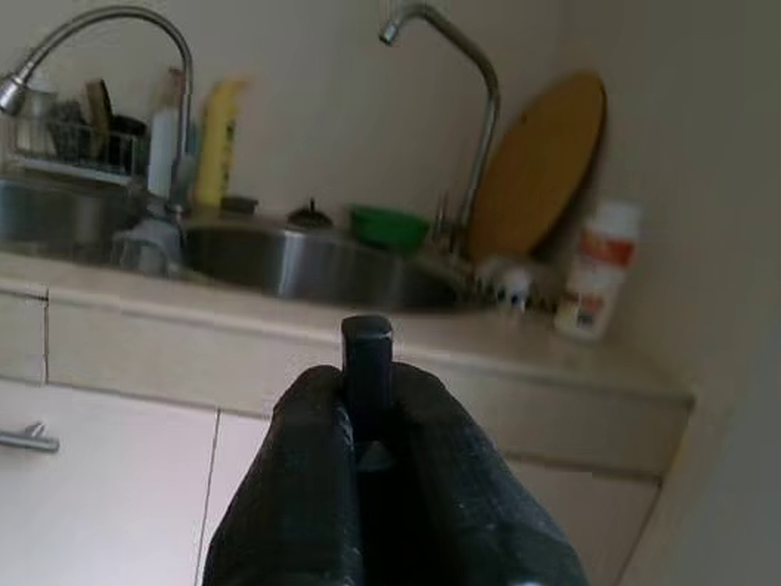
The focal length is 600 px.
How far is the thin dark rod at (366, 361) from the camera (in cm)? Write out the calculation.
Physical size ≈ 1.7 cm
Endpoints: (366, 315), (366, 436)
Size in the image = 436 - 315 = 121 px
Distance from the camera = focal length · physical size / size in the image = 600 · 1.7 / 121 = 8.4 cm
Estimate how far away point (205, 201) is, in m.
0.93
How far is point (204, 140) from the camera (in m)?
0.91
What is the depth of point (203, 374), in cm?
48.4
